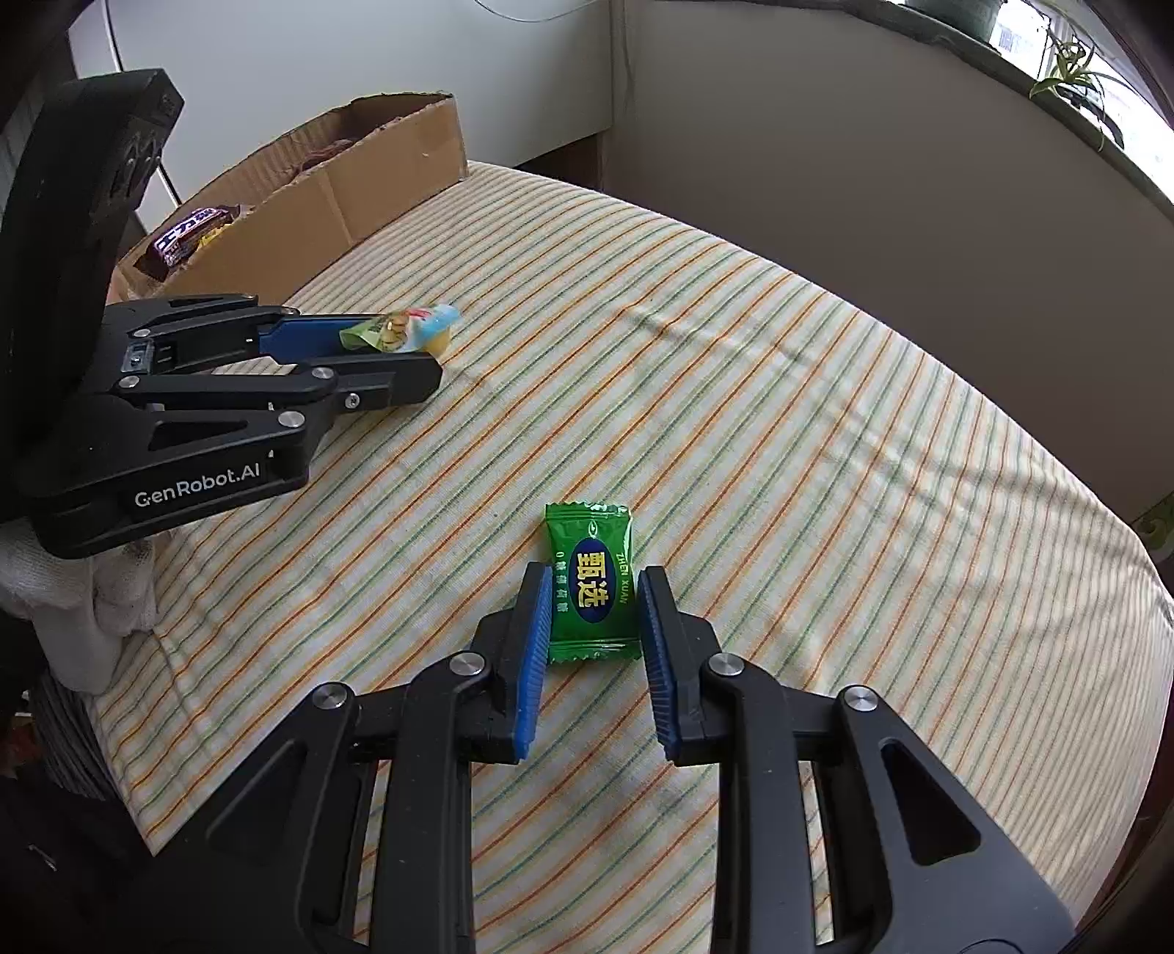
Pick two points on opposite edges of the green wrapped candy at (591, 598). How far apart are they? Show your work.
Actual size ≈ 4.4 cm
Edge pixels: (587, 503), (595, 660)
Apparent size = √((595 - 587)² + (660 - 503)²) = 157 px
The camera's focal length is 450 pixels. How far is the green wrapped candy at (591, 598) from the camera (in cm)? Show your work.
Depth = focal length · actual size / apparent size = 450 · 4.4 / 157 = 12.6 cm
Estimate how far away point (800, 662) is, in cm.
11.1
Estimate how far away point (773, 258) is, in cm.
59.5
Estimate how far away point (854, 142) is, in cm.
37.3
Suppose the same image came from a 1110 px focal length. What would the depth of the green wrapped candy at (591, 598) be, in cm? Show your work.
Depth = focal length · actual size / apparent size = 1110 · 4.4 / 157 = 31.1 cm
